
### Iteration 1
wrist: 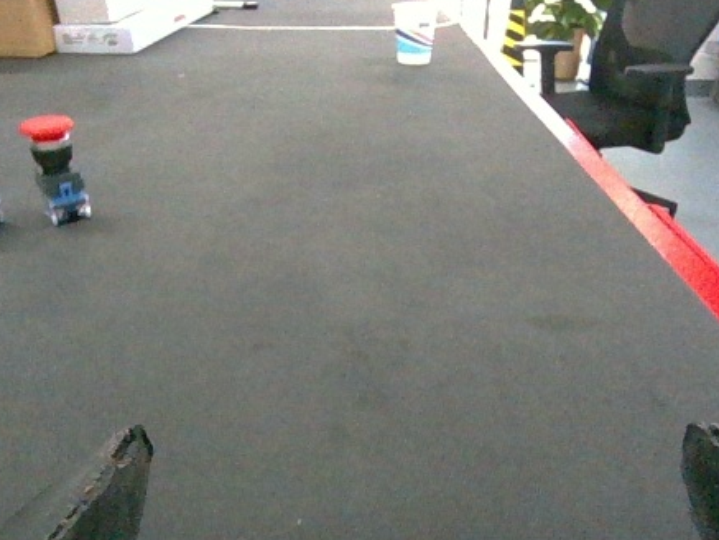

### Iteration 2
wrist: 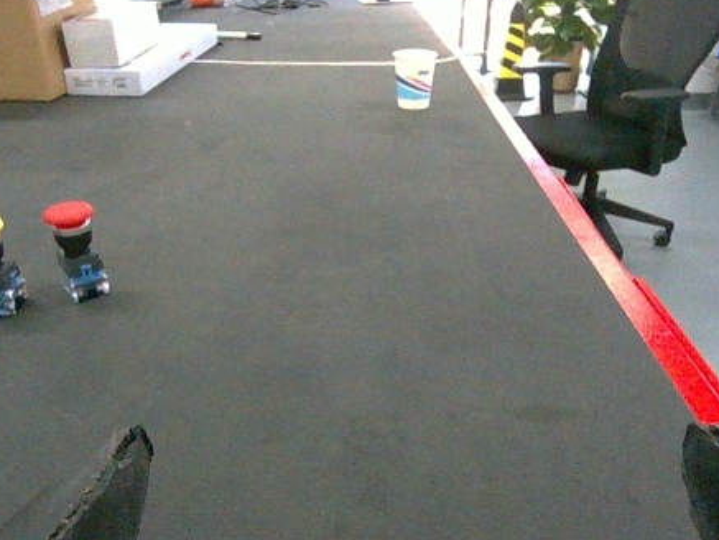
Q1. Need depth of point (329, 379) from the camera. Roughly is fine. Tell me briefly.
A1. About 47 cm.

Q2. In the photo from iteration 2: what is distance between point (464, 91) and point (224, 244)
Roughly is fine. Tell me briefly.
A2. It comes to 74 cm.

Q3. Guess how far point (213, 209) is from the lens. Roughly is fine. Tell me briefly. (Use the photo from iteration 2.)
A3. Point (213, 209) sits about 75 cm away.

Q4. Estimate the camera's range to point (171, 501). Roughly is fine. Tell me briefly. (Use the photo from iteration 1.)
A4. The depth is 29 cm.

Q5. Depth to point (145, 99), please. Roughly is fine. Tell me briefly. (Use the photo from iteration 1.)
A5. Close to 90 cm.

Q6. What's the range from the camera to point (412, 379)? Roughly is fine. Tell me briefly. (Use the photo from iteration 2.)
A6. Close to 47 cm.

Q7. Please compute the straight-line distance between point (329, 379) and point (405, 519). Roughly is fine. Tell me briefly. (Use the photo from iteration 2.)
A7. My estimate is 14 cm.

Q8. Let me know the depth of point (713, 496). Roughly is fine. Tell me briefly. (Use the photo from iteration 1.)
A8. It's about 9 cm away.

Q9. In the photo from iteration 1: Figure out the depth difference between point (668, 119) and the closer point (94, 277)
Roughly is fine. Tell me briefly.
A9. About 172 cm further away.

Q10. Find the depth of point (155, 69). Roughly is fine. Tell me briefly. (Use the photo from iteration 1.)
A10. I'd say 107 cm.

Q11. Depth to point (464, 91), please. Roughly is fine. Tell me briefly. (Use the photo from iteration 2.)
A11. That's 125 cm.

